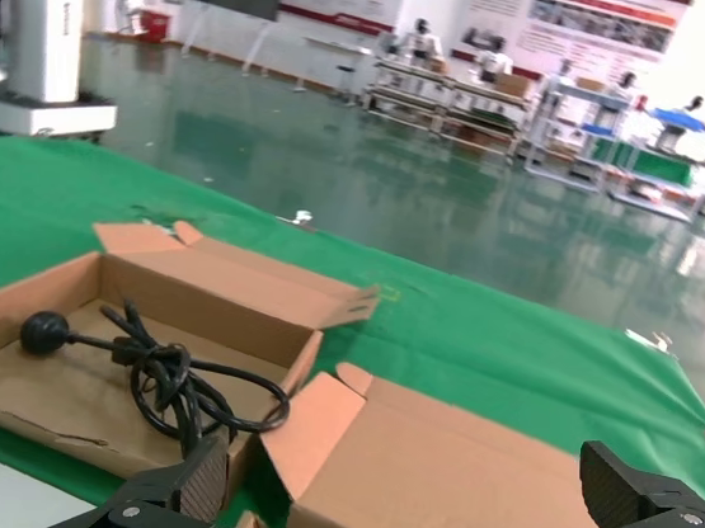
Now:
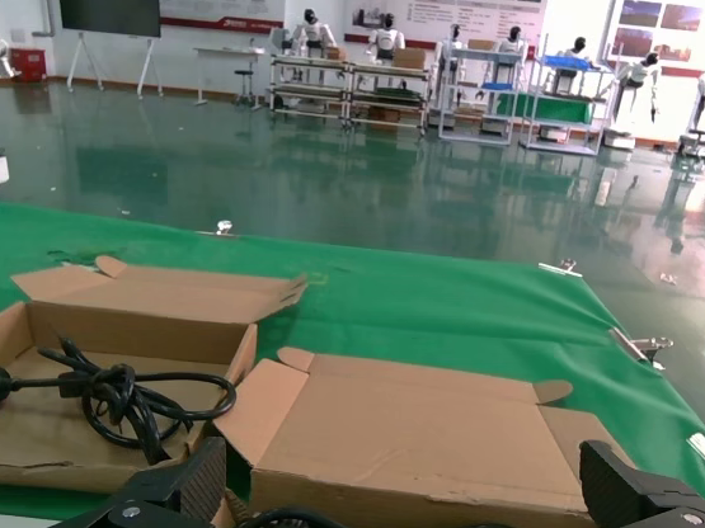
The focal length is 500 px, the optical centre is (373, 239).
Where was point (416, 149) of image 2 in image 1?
[498, 176]
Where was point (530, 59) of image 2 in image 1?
[638, 108]
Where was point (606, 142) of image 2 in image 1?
[703, 210]
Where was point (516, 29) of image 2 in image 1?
[629, 75]
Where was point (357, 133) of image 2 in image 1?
[443, 149]
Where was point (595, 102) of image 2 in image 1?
[699, 166]
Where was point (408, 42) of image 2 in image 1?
[514, 68]
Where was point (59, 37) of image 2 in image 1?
[186, 6]
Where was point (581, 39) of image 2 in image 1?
[699, 98]
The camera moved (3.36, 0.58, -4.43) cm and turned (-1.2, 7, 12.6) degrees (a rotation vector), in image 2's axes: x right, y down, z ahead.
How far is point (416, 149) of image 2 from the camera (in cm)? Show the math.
Match in image 1: (498, 176)
Lens distortion: small
Corrected for the turn = (498, 176) rotated by (1.2, -7, -12.6) degrees = (418, 148)
Shift in x = 418 − 416 = 2 px, too small to triangulate
Depth by eye ≈ 519.8 cm
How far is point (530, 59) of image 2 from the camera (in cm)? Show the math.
Match in image 1: (638, 108)
Lens distortion: small
Corrected for the turn = (638, 108) rotated by (1.2, -7, -12.6) degrees = (532, 58)
Shift in x = 532 − 530 = 2 px, too small to triangulate
Depth by eye ≈ 566.7 cm
